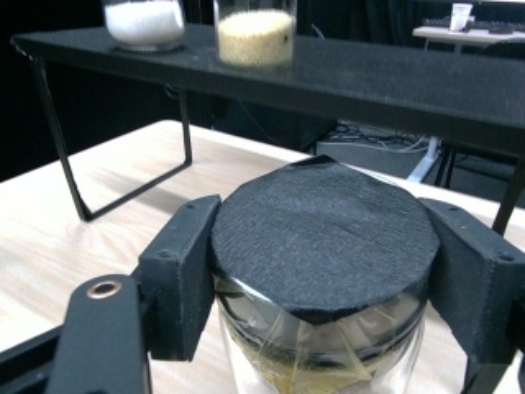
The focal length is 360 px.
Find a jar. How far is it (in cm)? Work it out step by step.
Position in the image: (145, 22)
Edges: (105, 25), (184, 25)
Apparent size = 184 - 105 = 79 px
Real size ≈ 6.2 cm
Distance from the camera = focal length · real size / apparent size = 360 · 6.2 / 79 = 28.3 cm
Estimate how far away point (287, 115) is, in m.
1.873
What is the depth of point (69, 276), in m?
0.373
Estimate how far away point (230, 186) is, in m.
0.543
